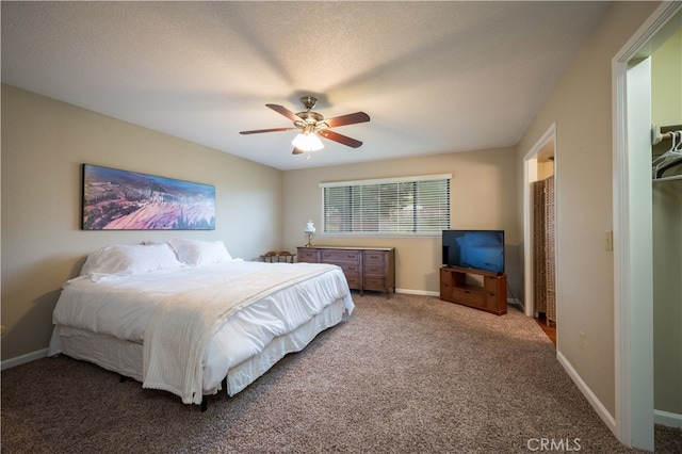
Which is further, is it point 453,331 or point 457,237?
point 457,237

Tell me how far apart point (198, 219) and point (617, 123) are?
4.37 meters

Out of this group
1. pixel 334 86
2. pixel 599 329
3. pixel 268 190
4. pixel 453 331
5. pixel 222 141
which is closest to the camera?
pixel 599 329

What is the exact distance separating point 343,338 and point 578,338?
1.98 metres

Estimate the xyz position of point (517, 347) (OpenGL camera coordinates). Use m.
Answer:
(1.71, -1.17, -2.55)

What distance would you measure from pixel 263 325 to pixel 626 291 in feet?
7.18

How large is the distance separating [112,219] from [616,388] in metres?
4.42

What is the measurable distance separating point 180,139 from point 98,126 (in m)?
0.93

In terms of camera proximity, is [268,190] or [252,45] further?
[268,190]

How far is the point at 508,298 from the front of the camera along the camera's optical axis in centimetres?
409

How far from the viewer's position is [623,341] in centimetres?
139

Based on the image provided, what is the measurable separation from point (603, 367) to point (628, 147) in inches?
50.7

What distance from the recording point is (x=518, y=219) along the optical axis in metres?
4.00

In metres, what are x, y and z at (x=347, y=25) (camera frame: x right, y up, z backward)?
(0.04, 1.24, -1.61)

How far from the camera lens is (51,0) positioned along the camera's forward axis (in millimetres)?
1449

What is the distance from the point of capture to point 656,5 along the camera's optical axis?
46.0 inches

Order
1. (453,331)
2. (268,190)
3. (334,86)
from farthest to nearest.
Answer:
(268,190), (453,331), (334,86)

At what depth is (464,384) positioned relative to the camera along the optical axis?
1979 millimetres

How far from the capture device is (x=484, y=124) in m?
3.19

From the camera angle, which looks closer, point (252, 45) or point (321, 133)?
point (252, 45)

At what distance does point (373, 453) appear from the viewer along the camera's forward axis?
1385 millimetres

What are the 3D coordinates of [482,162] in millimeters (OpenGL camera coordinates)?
(2295, 1048, -4270)

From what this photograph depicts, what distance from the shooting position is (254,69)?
2068 millimetres
